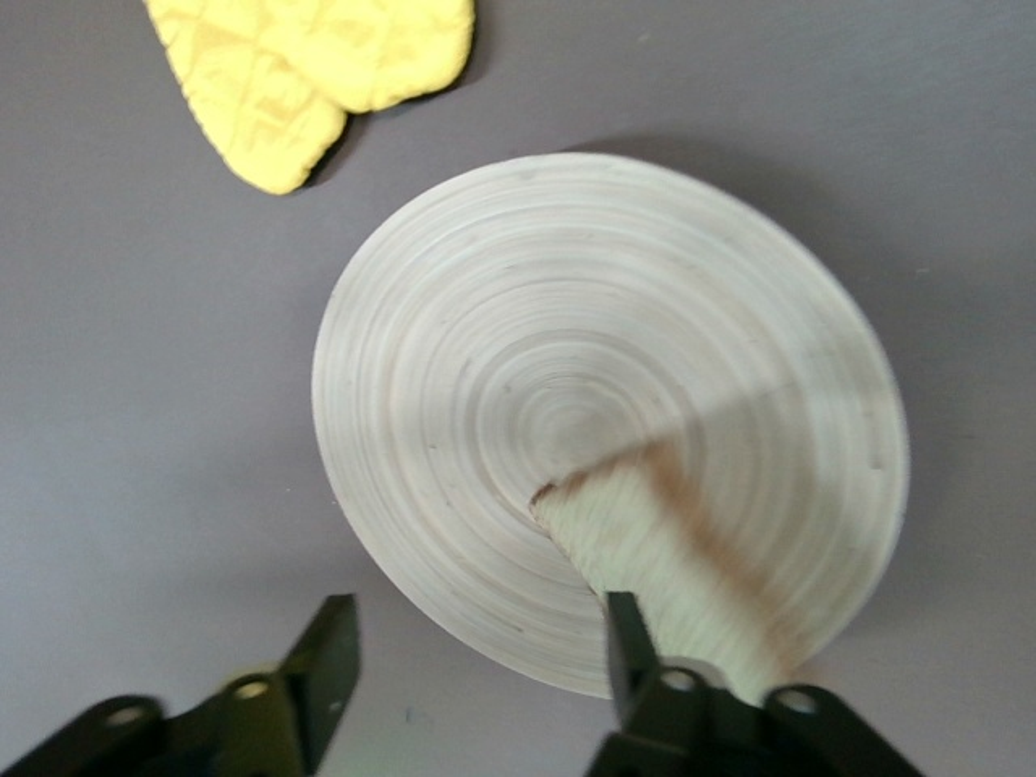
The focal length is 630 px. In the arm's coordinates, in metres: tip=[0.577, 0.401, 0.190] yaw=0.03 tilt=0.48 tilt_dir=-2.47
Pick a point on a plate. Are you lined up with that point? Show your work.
Plate: at (559, 311)
Spot straight below the gripper: (629, 384)
Offset right in the picture ~ -0.036 m
Offset up in the picture ~ 0.035 m
Picture right, in the arm's axes = (cos(yaw), sin(yaw)) = (cos(0.03), sin(0.03)) = (1.000, 0.030)
Picture up, in the arm's axes = (-sin(yaw), cos(yaw)) = (-0.030, 1.000)
Move = offset right * picture right + offset up * picture up = -0.036 * (1.000, 0.030) + 0.035 * (-0.030, 1.000) = (-0.037, 0.034) m
Goal = tip + move = (0.577, 0.401) + (-0.037, 0.034) = (0.540, 0.435) m
Length of the move = sqrt((-0.037)**2 + 0.034**2) = 0.050 m
Lined up (within 0.02 m)? 0.050 >= 0.02, so no
